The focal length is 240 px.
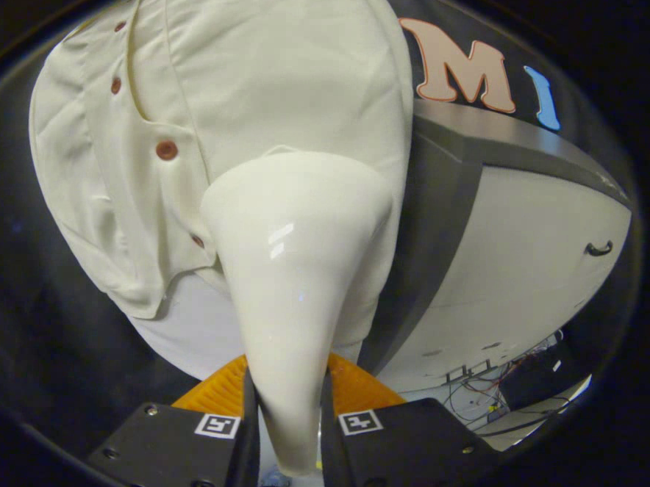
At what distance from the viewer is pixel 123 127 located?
0.289 ft

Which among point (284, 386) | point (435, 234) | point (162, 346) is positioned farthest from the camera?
point (162, 346)

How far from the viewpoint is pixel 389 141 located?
121 mm

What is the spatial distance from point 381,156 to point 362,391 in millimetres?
140

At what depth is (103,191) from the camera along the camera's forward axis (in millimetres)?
114

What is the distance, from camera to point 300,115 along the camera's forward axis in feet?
0.364

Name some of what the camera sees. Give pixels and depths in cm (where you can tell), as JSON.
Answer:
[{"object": "dark box", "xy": [532, 384]}, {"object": "glossy white garment steamer", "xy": [297, 278]}, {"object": "small dark hook", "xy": [601, 251]}, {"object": "cream shirt", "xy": [271, 79], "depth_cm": 9.6}, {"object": "grey band", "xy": [440, 204]}, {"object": "white board", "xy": [521, 278]}]

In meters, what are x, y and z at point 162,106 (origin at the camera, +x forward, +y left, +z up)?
(0.093, 0.093, 0.099)

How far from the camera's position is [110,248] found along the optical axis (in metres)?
0.144

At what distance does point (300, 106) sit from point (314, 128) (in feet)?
0.055

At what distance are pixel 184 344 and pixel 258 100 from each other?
293 mm

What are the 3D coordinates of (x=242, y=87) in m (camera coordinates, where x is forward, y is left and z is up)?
(0.097, 0.041, 0.101)

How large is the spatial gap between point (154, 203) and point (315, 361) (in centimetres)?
14.7

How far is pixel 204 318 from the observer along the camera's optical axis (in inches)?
7.74

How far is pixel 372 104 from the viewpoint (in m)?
0.108

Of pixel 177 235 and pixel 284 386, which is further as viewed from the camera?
pixel 177 235

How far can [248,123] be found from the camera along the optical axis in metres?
0.111

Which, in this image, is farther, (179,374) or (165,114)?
(179,374)
